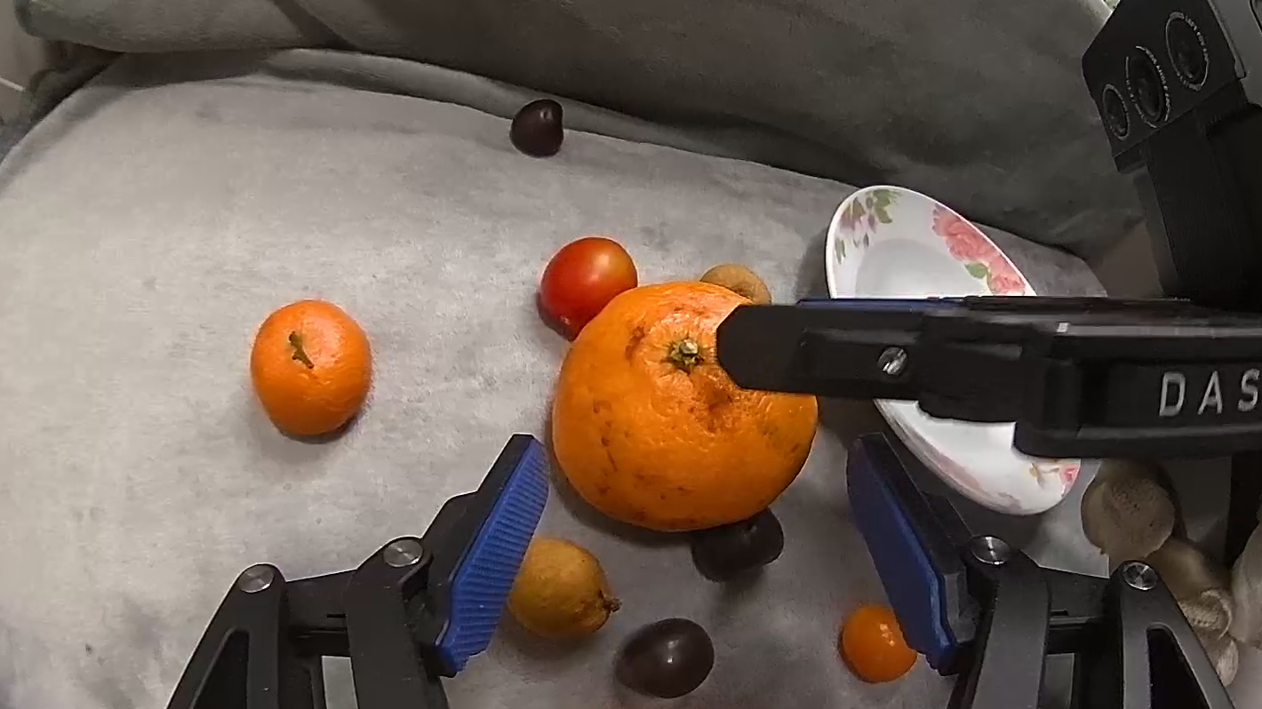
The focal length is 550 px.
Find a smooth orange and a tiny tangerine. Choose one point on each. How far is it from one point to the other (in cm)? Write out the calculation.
Smooth orange: pixel (658, 441), depth ≈ 12.1 cm
Tiny tangerine: pixel (308, 348), depth ≈ 11.3 cm
Difference in the image plane ≈ 9.3 cm
Depth difference = 12.1 - 11.3 = 0.8 cm
Distance = √(difference in the image plane² + depth difference²) = √(9.3² + 0.8²) = 9.3 cm
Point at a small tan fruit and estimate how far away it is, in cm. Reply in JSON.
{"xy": [560, 593], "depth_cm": 11.5}
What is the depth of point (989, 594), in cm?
6.4
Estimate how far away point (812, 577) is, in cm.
16.6
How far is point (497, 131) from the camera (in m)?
0.220
